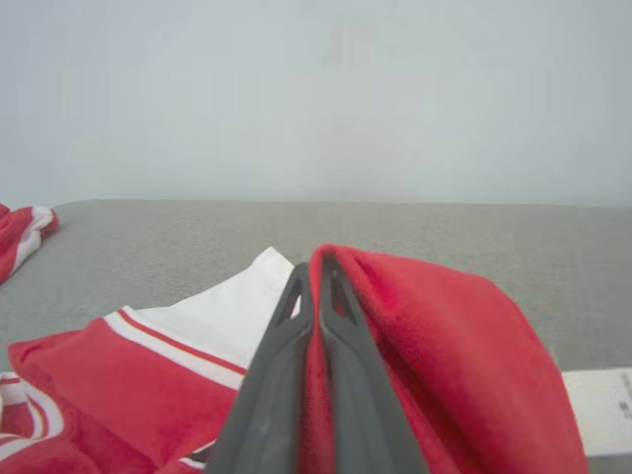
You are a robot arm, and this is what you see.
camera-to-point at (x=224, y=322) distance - 23.1 centimeters.
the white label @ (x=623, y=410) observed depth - 14.3 centimeters.
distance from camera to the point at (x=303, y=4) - 42.5 centimeters.
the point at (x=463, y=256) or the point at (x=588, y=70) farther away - The point at (x=588, y=70).
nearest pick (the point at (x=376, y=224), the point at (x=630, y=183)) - The point at (x=376, y=224).
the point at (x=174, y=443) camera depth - 15.8 centimeters.
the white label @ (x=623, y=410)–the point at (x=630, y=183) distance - 36.2 centimeters.
